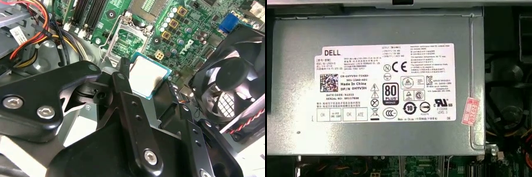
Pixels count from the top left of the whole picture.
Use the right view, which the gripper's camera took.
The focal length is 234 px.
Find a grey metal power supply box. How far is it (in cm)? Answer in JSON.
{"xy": [371, 82], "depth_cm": 12.8}
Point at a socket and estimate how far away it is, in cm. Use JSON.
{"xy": [421, 171], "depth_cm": 26.8}
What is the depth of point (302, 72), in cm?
12.9
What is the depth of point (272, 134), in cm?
12.9
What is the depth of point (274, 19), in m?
0.129
